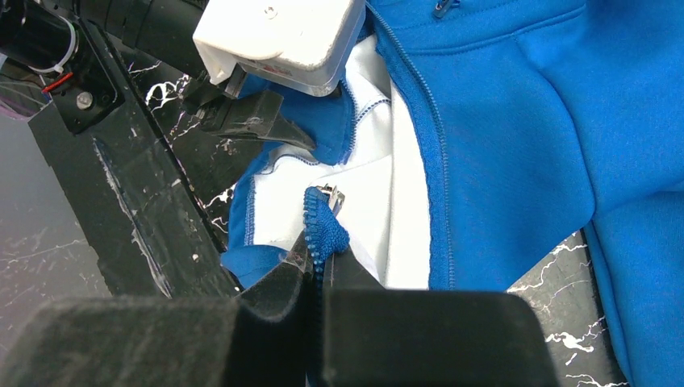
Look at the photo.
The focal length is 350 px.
Is the point at (272, 155) nearer than 20 inches to the camera or not?
Answer: Yep.
Would you say the point at (316, 177) or the point at (648, 161) is farther from the camera? Use a full sentence.
Answer: Comparing the point at (316, 177) with the point at (648, 161), the object at greater depth is the point at (316, 177).
Checking: how far is the point at (272, 155) from the point at (316, 177) in inches? Use a full sentence.
Answer: The point at (316, 177) lies at a distance from the point at (272, 155) of about 1.9 inches.
The point at (526, 206) — depth in inches? Use a full sentence.
Answer: In camera coordinates, the point at (526, 206) has a depth of 9.3 inches.
What's the depth to the point at (117, 252) in inches? Use a full sentence.
Answer: The point at (117, 252) has a depth from the camera of 13.6 inches.
